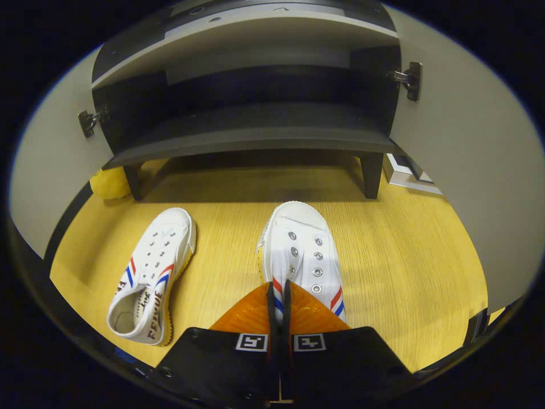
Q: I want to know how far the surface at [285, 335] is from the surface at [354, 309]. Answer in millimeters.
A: 128 mm
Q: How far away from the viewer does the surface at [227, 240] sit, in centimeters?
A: 23.0 cm
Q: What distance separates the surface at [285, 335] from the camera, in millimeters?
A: 68 mm
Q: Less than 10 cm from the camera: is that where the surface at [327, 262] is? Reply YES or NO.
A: NO
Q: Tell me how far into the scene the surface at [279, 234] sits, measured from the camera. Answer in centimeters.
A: 15.7 cm
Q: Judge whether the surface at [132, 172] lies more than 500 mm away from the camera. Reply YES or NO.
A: NO
